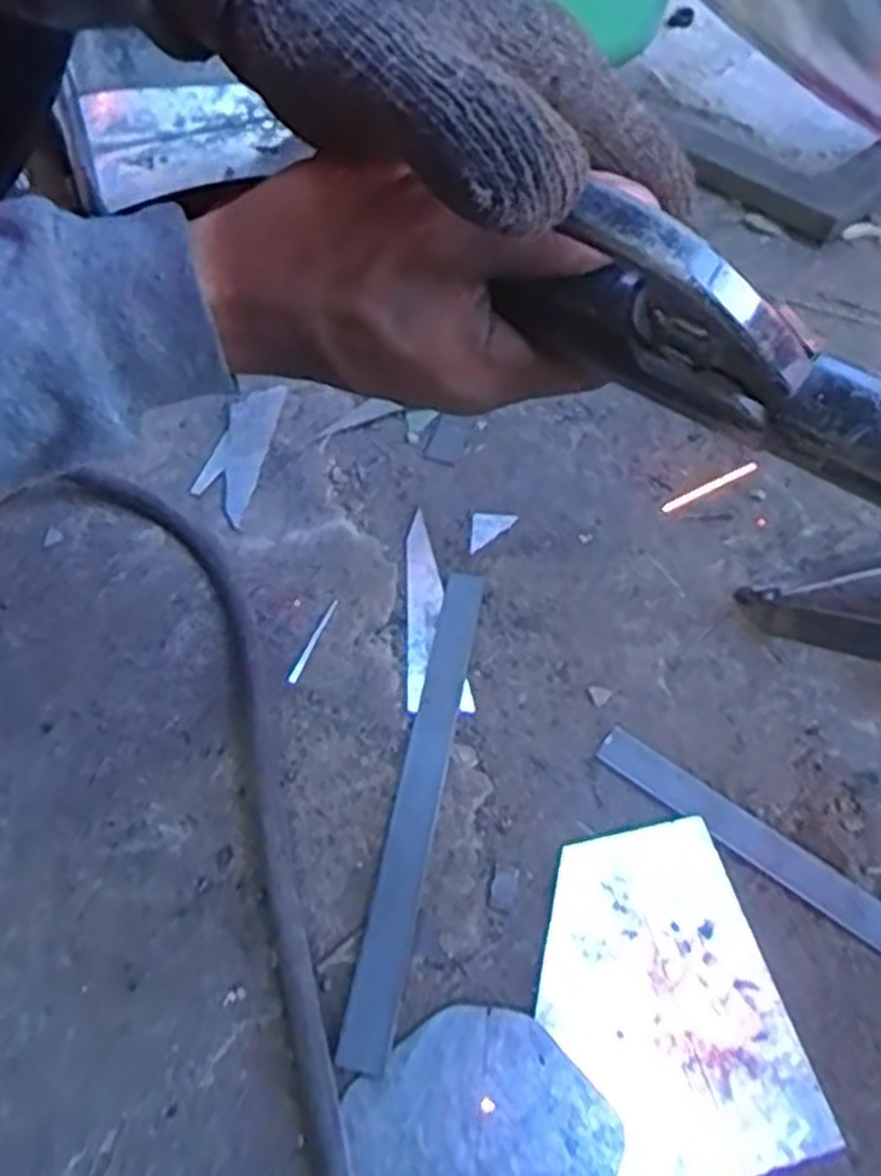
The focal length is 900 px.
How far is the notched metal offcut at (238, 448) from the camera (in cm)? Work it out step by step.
Edges: (285, 386), (228, 522)
Real span ≈ 10.6 cm
Apparent span = √((285 − 228)² + (522 − 386)²) = 147 px
Distance = focal length × real span ÷ apparent span = 900 × 10.6 ÷ 147 = 64.9 cm
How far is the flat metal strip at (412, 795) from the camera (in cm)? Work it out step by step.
Edges: (468, 575), (356, 1074)
Real span ≈ 28.0 cm
Apparent span = √((468 − 356)² + (1074 − 575)²) = 511 px
Distance = focal length × real span ÷ apparent span = 900 × 28.0 ÷ 511 = 49.3 cm
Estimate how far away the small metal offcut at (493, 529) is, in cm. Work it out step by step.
Edges: (470, 521), (517, 521)
Real span ≈ 3.2 cm
Apparent span = 517 − 470 = 47 px
Distance = focal length × real span ÷ apparent span = 900 × 3.2 ÷ 47 = 61.3 cm
